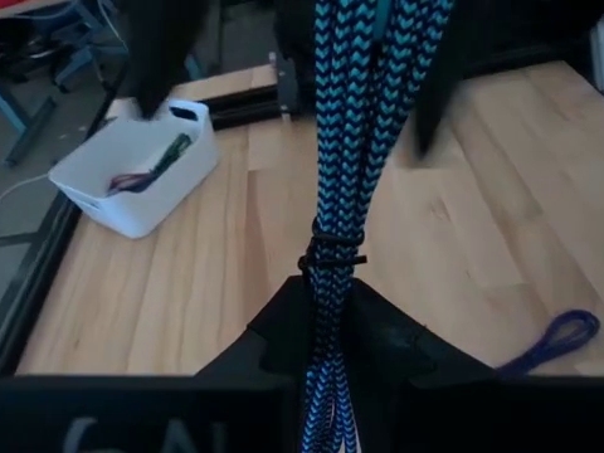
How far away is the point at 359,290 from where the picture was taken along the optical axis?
9.6 cm

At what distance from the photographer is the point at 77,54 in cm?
321.0

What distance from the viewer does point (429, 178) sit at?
1.646 ft

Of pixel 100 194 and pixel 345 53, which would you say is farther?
pixel 100 194

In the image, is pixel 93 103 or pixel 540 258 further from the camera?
pixel 93 103

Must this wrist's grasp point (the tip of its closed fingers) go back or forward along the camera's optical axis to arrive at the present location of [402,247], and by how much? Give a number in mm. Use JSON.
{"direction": "forward", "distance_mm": 330}

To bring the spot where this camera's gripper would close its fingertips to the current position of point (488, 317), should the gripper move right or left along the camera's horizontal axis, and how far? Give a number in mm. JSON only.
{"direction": "right", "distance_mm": 161}

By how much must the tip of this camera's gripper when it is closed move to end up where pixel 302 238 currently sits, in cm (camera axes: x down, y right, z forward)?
(-0.6, -0.7, 36.4)

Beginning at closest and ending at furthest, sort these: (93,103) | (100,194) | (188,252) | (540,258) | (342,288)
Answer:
1. (342,288)
2. (540,258)
3. (188,252)
4. (100,194)
5. (93,103)

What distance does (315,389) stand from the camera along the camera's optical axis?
102mm

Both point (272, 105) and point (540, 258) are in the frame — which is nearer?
point (540, 258)

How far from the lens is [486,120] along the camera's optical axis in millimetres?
557

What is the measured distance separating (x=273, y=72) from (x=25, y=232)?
189.6 centimetres

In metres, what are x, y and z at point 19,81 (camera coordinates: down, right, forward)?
(-1.236, -2.402, 3.380)

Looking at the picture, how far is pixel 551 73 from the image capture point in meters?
0.601

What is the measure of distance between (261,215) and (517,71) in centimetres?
45.0

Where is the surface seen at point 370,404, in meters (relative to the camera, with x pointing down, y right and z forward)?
(0.034, 0.013, 0.077)

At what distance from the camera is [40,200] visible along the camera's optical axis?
219.6 centimetres

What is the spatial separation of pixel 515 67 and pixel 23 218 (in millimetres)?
2359

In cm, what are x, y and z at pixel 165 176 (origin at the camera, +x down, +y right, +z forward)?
(-6.3, -17.4, 51.5)

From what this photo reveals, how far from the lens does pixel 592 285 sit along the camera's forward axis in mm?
374

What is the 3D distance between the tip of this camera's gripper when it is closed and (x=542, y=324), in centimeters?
32.7

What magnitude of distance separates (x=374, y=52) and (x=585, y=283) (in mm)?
398

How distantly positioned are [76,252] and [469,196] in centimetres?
50.2

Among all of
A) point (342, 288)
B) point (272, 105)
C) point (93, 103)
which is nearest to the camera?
point (342, 288)

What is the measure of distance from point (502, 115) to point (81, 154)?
573 millimetres

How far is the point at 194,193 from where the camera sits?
568mm
